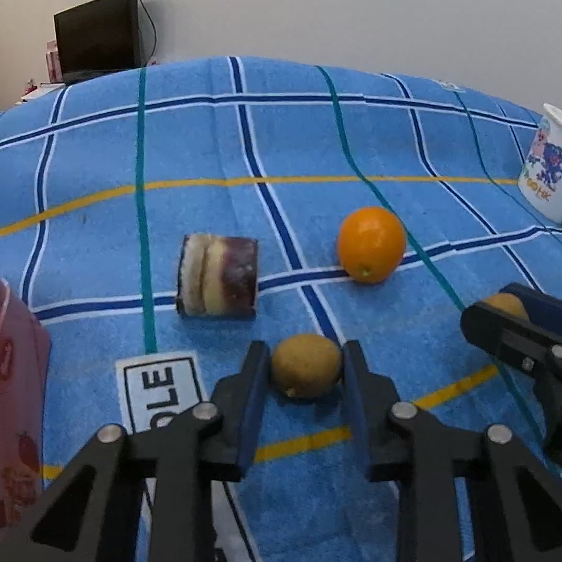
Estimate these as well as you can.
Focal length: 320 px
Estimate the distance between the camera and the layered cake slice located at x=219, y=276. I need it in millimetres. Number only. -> 120
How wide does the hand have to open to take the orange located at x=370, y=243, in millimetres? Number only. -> 35
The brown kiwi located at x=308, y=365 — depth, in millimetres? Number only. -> 108
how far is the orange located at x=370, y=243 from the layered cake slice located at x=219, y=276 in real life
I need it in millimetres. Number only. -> 73
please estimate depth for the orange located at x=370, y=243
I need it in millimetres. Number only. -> 150
